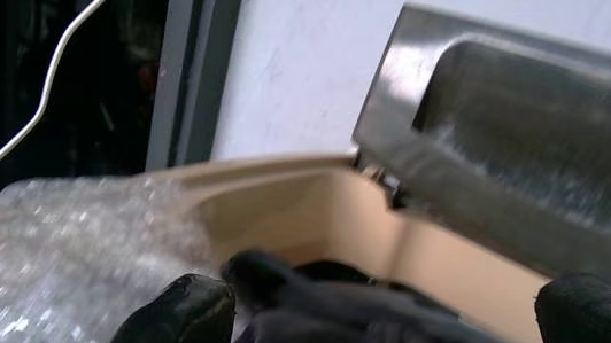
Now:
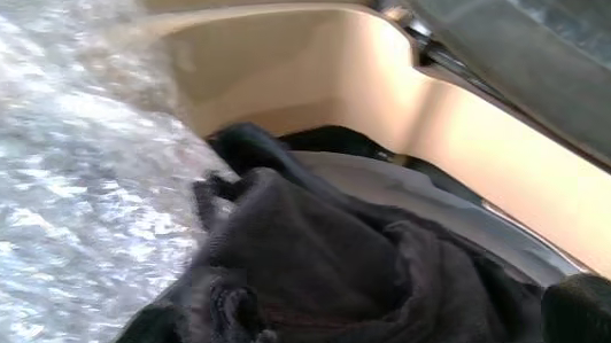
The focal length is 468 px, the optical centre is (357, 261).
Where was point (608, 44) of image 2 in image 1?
[535, 187]
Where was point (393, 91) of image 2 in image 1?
[374, 229]
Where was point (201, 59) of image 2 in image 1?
[222, 216]
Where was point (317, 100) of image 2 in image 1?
[312, 240]
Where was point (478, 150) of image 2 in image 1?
[449, 273]
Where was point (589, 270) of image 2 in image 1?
out of view
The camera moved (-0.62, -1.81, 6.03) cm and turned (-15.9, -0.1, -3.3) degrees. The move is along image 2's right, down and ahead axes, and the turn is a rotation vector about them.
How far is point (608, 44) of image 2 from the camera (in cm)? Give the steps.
Match in image 1: (535, 187)
Lens distortion: small
Corrected for the turn = (535, 187) rotated by (15.9, 0.1, 3.3) degrees = (559, 56)
Shift in x = 559 - 608 = -49 px
Pixels from centre = 559 - 357 = 202 px
Depth = (focal length * move right - pixels from centre * move ahead) / shift = (468 * (-0.62) - 202 * 6.03) / (-49) = (-290.16 - 1218.06) / (-49) = -1508.22 / (-49) = 30.8 cm
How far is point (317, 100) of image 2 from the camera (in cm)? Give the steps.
Match in image 1: (312, 240)
Lens distortion: small
Corrected for the turn = (312, 240) rotated by (15.9, 0.1, 3.3) degrees = (316, 102)
Shift in y = 102 - 100 = 2 px, too small to triangulate
Estimated depth ≈ 38.8 cm
